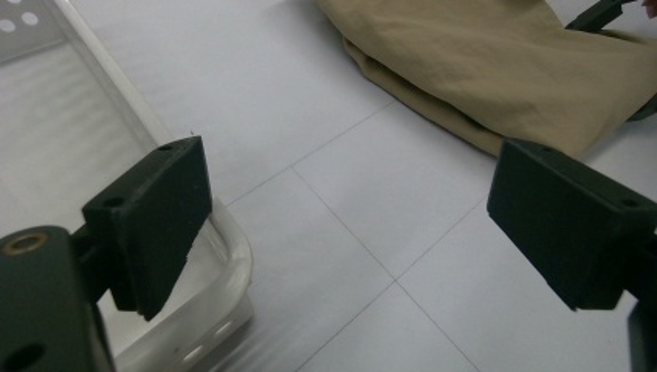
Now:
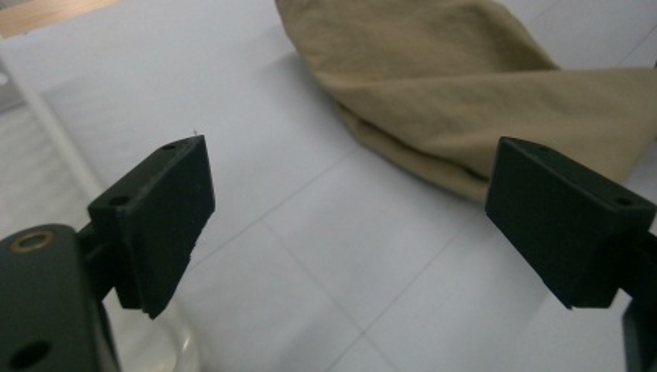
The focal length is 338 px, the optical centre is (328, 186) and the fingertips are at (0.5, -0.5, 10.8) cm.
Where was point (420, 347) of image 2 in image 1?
[453, 297]
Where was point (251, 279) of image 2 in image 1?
[282, 223]
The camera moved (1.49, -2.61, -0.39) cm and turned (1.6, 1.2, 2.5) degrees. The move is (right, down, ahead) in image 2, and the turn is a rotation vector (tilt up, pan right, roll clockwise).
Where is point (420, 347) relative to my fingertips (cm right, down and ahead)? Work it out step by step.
Same point in image 1: (453, 297)
Lens distortion: small
Corrected for the turn = (453, 297) rotated by (-1.6, -1.2, -2.5) degrees = (451, 301)
Parallax in y = 301 - 347 = -46 px
Pixels from centre = 301 - 186 = 115 px
Depth = (focal length * move down - pixels from centre * move ahead) / parallax = (338 * (-2.61) - 115 * (-0.39)) / (-46) = (-882.18 - (-44.85)) / (-46) = -837.33 / (-46) = 18.2 cm
Right of the camera = (x - centre x) * depth / focal length = (420 - 328) * 18.2 / 338 = 5.0 cm
Down from the camera = (y - centre y) * depth / focal length = (347 - 186) * 18.2 / 338 = 8.7 cm
From the fingertips = (right, down, depth) - fingertips = (5.0, 8.7, 18.2) - (0.5, -0.5, 10.8) = (4.5, 9.2, 7.4) cm
Between the fingers? no
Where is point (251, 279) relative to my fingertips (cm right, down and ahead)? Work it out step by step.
Same point in image 1: (282, 223)
Lens distortion: small
Corrected for the turn = (282, 223) rotated by (-1.6, -1.2, -2.5) degrees = (276, 235)
Parallax in y = 235 - 279 = -44 px
Pixels from centre = 235 - 186 = 49 px
Depth = (focal length * move down - pixels from centre * move ahead) / parallax = (338 * (-2.61) - 49 * (-0.39)) / (-44) = (-882.18 - (-19.11)) / (-44) = -863.07 / (-44) = 19.6 cm
Right of the camera = (x - centre x) * depth / focal length = (251 - 328) * 19.6 / 338 = -4.5 cm
Down from the camera = (y - centre y) * depth / focal length = (279 - 186) * 19.6 / 338 = 5.4 cm
From the fingertips = (right, down, depth) - fingertips = (-4.5, 5.4, 19.6) - (0.5, -0.5, 10.8) = (-5.0, 5.9, 8.8) cm
Between the fingers? no
